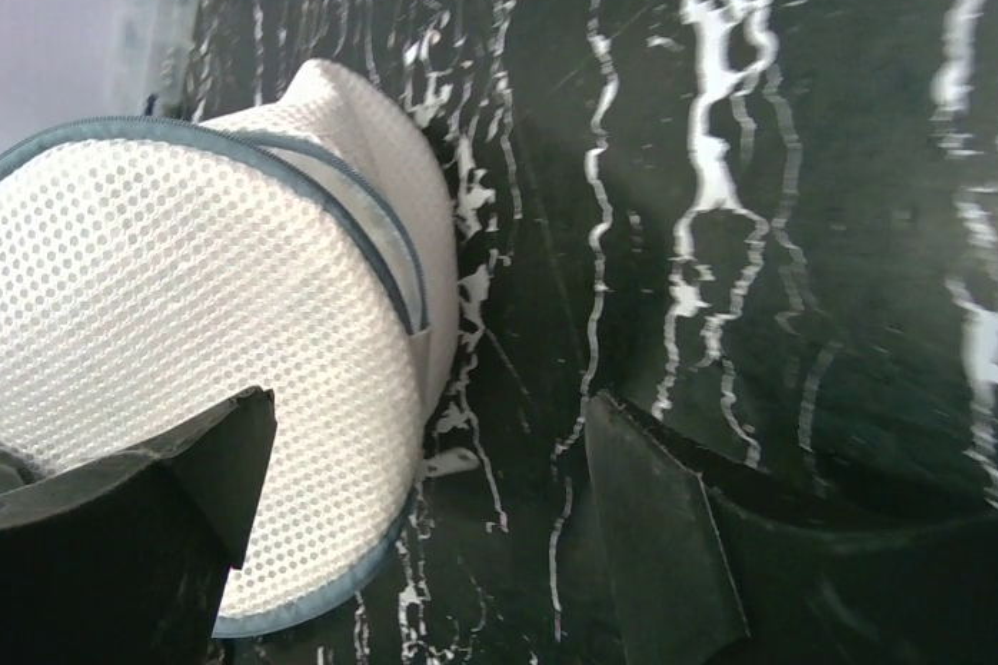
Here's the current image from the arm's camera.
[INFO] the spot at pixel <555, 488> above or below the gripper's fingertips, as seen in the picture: Below
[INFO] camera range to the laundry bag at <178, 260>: 17 centimeters
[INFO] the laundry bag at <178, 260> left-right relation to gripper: Left
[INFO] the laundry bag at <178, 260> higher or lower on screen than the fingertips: Higher
